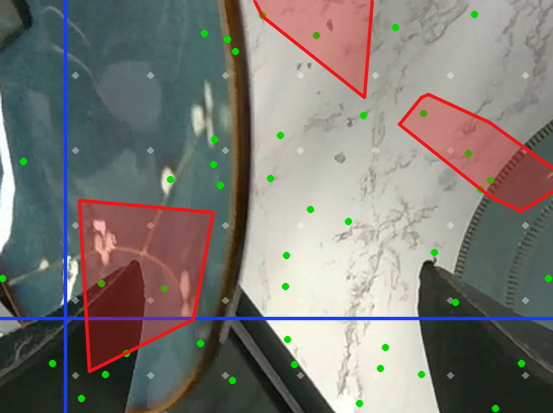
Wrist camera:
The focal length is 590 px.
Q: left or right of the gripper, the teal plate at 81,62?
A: left
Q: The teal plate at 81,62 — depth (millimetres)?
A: 204 millimetres
